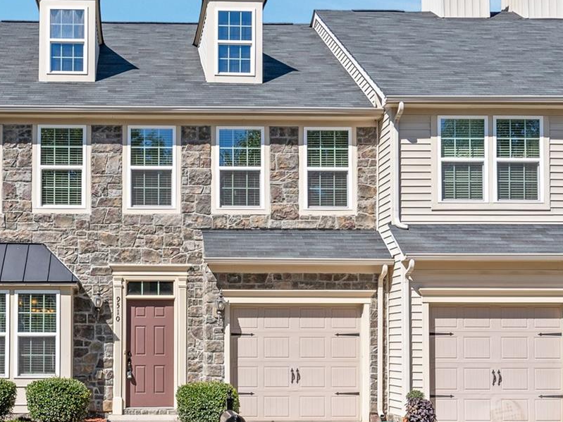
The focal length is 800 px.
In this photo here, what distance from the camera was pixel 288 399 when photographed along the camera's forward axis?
16.0m

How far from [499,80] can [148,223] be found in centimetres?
765

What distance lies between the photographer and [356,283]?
16337 mm

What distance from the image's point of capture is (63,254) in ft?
51.9

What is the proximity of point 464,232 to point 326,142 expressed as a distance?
332 centimetres

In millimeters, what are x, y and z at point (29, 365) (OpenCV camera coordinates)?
(-4952, 3021, 14984)

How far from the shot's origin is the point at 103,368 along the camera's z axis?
15.6 metres

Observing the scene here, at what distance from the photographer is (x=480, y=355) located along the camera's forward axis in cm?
1612

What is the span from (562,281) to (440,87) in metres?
4.44

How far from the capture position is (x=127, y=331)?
1585 cm

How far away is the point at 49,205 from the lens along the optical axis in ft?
52.6

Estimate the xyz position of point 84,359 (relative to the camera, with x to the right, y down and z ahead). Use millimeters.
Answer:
(-3934, 2962, 15471)

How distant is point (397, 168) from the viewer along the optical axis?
16.5m

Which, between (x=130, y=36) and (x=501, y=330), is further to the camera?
(x=130, y=36)

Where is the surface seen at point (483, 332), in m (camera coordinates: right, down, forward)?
(3.81, 2.40, 16.15)

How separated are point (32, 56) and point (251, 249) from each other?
7.16m

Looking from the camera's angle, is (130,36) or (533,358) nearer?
(533,358)

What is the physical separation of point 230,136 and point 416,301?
4.98 m

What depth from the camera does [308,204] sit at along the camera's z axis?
1698 cm

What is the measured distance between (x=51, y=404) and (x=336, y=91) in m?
8.85
